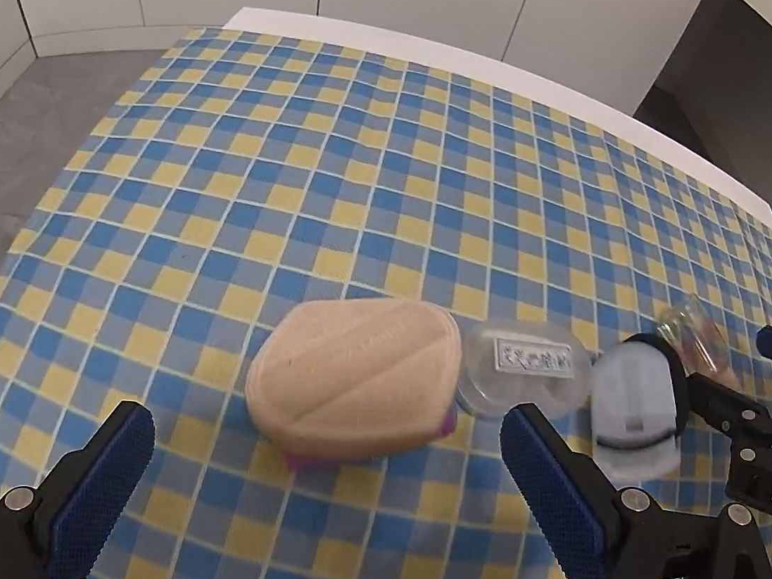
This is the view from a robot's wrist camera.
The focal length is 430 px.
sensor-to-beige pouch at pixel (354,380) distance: 4.8 inches
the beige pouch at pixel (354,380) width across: 2.4 inches
